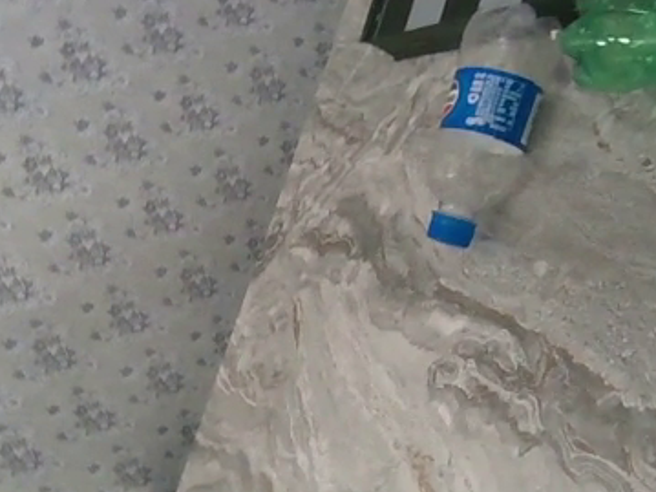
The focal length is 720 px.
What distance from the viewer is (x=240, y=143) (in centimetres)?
79.2

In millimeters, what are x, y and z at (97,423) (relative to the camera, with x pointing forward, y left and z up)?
(751, 252, -194)

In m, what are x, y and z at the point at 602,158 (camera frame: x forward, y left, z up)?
(0.452, -0.164, 0.052)

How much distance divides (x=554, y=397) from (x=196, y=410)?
0.49 meters

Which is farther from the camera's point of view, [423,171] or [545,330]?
[423,171]

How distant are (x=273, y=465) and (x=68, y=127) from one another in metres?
0.38

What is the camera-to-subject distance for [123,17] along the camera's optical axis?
705 mm

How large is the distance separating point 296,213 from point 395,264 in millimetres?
175

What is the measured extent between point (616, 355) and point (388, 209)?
0.25 m

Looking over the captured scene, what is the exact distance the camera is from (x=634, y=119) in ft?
1.45

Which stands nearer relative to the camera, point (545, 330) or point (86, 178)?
point (545, 330)

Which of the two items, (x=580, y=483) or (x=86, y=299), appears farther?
(x=86, y=299)

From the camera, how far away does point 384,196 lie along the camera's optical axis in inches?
24.24

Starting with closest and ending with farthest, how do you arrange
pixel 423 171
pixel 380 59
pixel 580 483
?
pixel 580 483
pixel 423 171
pixel 380 59

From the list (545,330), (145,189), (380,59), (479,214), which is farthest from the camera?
(145,189)

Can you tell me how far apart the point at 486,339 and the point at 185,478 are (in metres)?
0.42

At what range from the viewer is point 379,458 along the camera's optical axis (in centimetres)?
52.2

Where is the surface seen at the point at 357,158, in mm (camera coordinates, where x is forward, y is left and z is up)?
(666, -25, 79)

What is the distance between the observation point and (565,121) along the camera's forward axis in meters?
0.48

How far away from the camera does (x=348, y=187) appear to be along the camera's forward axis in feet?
2.17

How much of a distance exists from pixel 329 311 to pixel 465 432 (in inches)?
7.63

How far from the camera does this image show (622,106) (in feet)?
1.48

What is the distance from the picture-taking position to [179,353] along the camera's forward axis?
0.79m
